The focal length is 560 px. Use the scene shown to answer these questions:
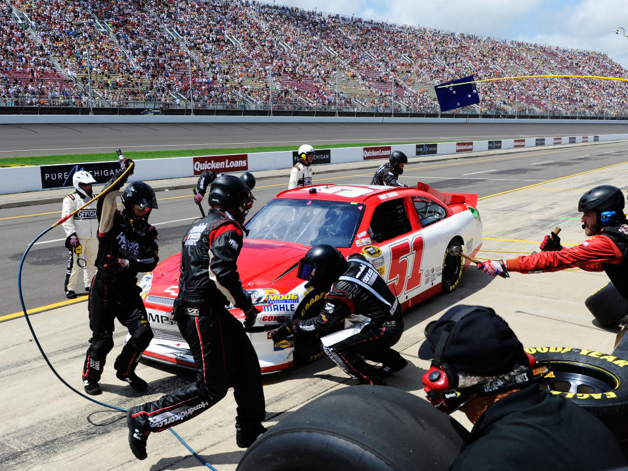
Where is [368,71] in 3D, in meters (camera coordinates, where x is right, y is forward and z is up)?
(6.39, 65.25, 19.28)

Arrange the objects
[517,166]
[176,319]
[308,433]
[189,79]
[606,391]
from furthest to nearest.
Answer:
[189,79]
[517,166]
[176,319]
[606,391]
[308,433]

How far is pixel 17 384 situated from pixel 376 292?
3.29 m

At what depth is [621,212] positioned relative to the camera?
179 inches

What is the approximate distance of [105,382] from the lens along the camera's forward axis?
5079 mm

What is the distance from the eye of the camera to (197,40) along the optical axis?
5229cm

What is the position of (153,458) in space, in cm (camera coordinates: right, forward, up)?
(-111, 387, -155)

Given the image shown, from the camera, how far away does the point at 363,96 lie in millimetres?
60216

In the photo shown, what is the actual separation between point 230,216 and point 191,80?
4555 cm

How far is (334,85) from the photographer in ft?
194

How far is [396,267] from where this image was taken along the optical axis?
6.20 meters

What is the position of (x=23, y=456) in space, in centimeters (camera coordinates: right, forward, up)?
(-201, 385, -153)

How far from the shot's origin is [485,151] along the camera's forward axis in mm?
38181

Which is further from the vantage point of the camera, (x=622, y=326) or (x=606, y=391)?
(x=622, y=326)

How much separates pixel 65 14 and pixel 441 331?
51.0 meters

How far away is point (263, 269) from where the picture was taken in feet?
17.5

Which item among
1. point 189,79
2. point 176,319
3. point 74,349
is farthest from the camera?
point 189,79

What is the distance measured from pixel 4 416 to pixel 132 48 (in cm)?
4731

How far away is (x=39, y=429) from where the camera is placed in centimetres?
422

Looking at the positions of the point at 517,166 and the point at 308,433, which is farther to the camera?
the point at 517,166

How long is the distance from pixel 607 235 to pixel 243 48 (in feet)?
181

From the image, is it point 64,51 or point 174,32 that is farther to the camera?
point 174,32

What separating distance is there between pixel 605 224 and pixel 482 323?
3.12m
